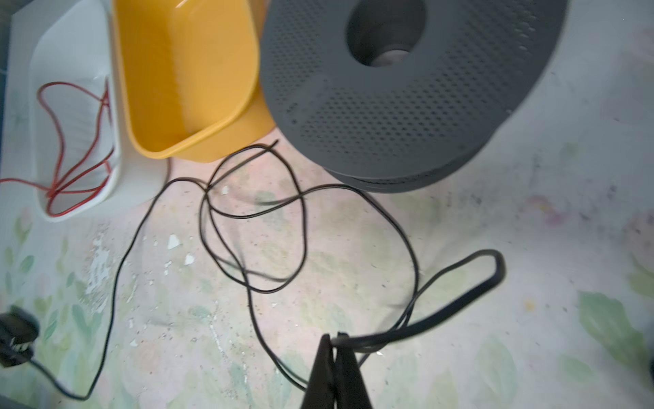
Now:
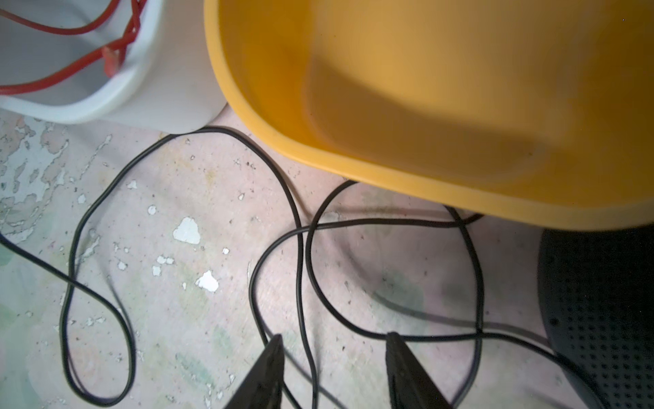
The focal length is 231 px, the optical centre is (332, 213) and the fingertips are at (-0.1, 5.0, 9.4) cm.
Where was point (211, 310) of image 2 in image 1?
[195, 273]
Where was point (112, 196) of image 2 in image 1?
[136, 250]
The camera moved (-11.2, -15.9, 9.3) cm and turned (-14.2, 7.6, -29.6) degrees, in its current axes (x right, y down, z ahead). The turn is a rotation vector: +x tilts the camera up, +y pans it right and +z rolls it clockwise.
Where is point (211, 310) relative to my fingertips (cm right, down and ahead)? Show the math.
Match in image 1: (195, 273)
Lens distortion: small
Without the rotation = (195, 273) rotated by (14.2, -7.6, 29.6) degrees = (152, 129)
Disparity in y = 129 - 310 = -181 px
Pixels from centre = 129 - 213 = -84 px
Depth = (focal length * move down - pixels from centre * move ahead) / disparity = (231 * (-15.9) - (-84) * 9.3) / (-181) = (-3672.9 - (-781.2)) / (-181) = -2891.7 / (-181) = 16.0 cm
Right of the camera ≈ -8.4 cm
Down from the camera ≈ 6.3 cm
From the fingertips = (right, down, depth) - fingertips = (-8.4, 6.3, 16.0) - (-0.1, 5.0, 9.4) = (-8.3, 1.3, 6.6) cm
Would the fingertips close on that exact spot? no
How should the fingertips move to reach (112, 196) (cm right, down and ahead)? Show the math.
Match in image 1: (136, 250)
Lens distortion: small
Without the rotation = (136, 250) rotated by (14.2, -7.6, 29.6) degrees = (90, 66)
Disparity in y = 66 - 196 = -130 px
Pixels from centre = 66 - 213 = -147 px
Depth = (focal length * move down - pixels from centre * move ahead) / disparity = (231 * (-15.9) - (-147) * 9.3) / (-130) = (-3672.9 - (-1367.1)) / (-130) = -2305.8 / (-130) = 17.7 cm
Right of the camera = (x - centre x) * depth / focal length = (112 - 332) * 17.7 / 231 = -16.9 cm
Down from the camera = (y - centre y) * depth / focal length = (196 - 213) * 17.7 / 231 = -1.3 cm
From the fingertips = (right, down, depth) - fingertips = (-16.9, -1.3, 17.7) - (-0.1, 5.0, 9.4) = (-16.8, -6.3, 8.3) cm
Would the fingertips close on that exact spot? no
